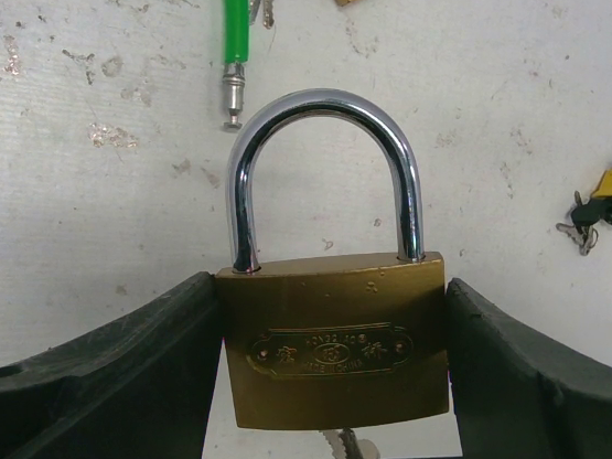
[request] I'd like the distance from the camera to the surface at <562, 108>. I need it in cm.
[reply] Looks like 36.8cm.
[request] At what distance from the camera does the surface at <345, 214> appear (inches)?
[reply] 11.5in.
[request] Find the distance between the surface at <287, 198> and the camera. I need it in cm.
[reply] About 27.5cm.
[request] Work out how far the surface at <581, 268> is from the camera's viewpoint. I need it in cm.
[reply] Roughly 39.9cm from the viewpoint.
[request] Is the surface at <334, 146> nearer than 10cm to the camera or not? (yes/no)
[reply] No.
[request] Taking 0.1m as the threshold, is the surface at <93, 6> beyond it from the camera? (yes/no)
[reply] Yes.
